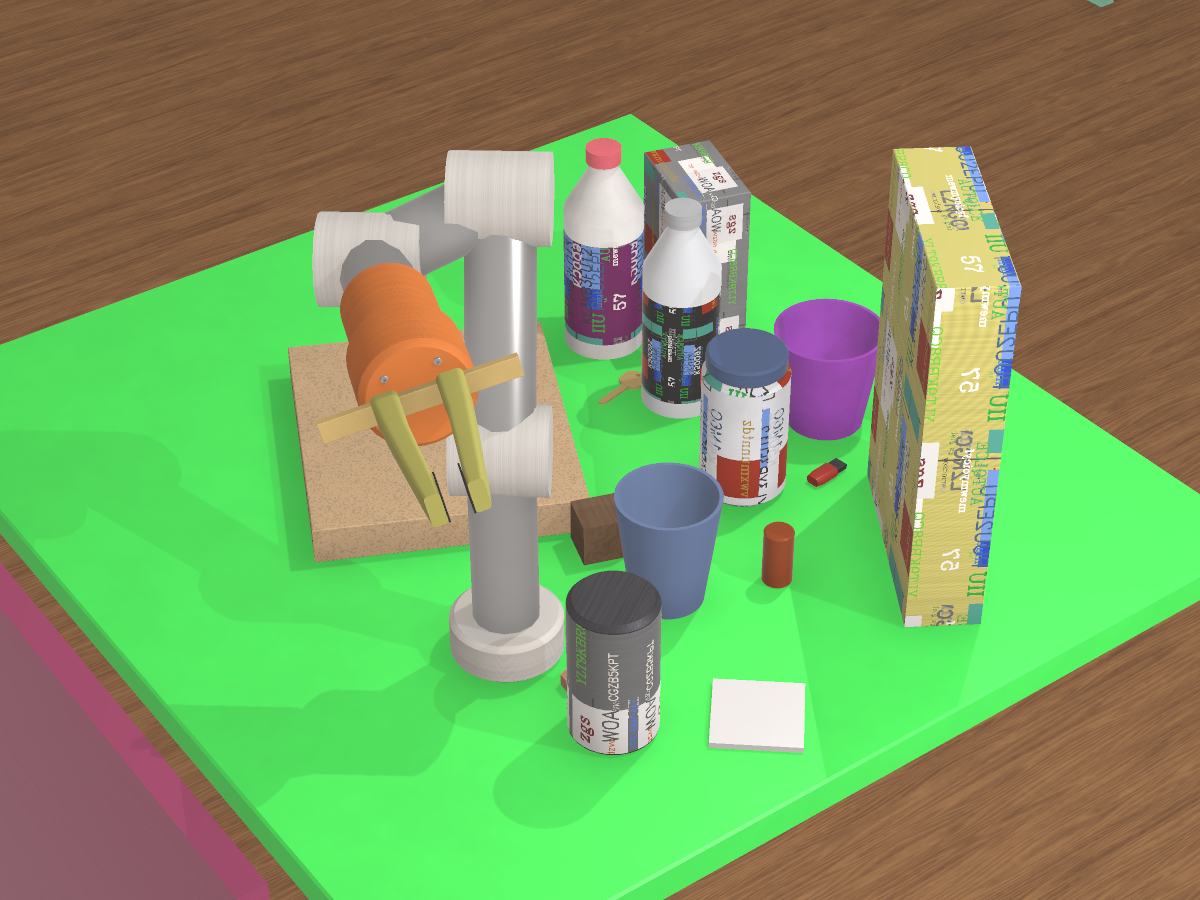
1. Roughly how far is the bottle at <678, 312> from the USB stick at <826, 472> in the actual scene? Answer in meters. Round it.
0.2
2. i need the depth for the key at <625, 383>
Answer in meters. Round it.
2.1
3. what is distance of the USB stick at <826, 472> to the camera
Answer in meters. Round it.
2.0
